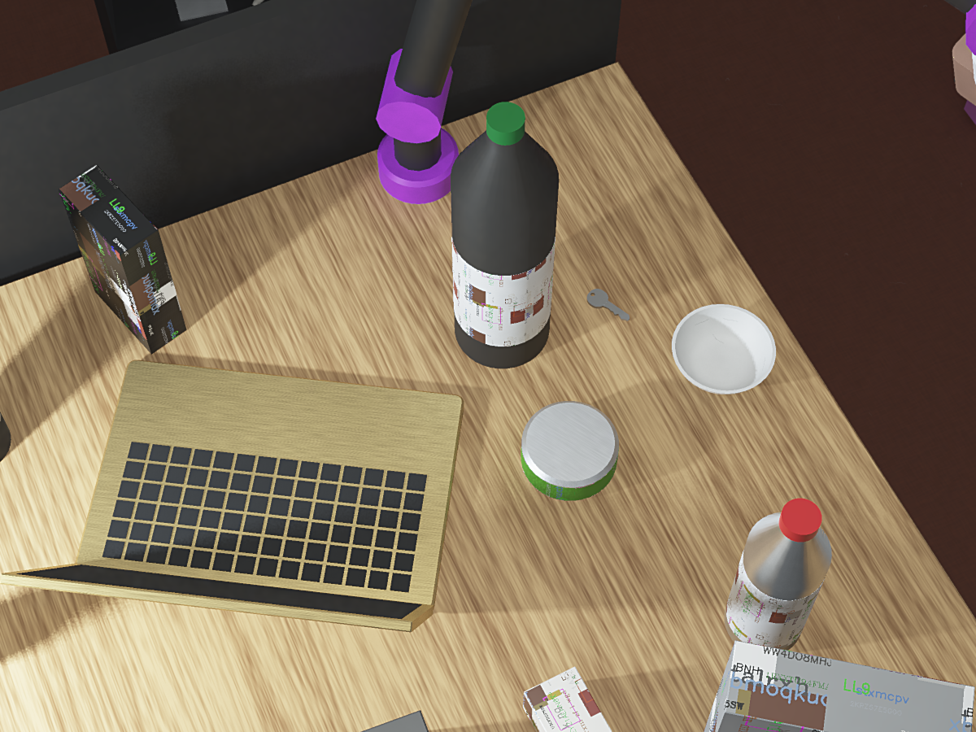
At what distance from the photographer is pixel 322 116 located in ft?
5.483

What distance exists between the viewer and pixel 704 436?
1.552 m

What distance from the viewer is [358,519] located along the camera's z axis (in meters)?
1.496

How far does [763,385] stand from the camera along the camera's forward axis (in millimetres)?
1579

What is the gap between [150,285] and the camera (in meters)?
1.513

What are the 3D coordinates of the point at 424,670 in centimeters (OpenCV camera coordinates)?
(-5.2, 25.2, 144.1)

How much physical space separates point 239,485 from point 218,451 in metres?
0.039

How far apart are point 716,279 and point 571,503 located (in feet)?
0.893

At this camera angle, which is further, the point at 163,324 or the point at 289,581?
the point at 163,324

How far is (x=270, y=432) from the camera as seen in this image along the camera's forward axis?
1540mm

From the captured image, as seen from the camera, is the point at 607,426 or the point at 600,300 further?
the point at 600,300

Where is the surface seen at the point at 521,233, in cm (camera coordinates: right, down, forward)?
(2.7, -10.7, 140.2)

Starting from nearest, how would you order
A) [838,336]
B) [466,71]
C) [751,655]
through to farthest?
1. [751,655]
2. [466,71]
3. [838,336]

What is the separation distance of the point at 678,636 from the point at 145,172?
651 millimetres

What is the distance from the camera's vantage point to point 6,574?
1289 mm

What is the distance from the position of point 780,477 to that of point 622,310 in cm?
21.7

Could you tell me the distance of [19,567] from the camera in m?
1.487
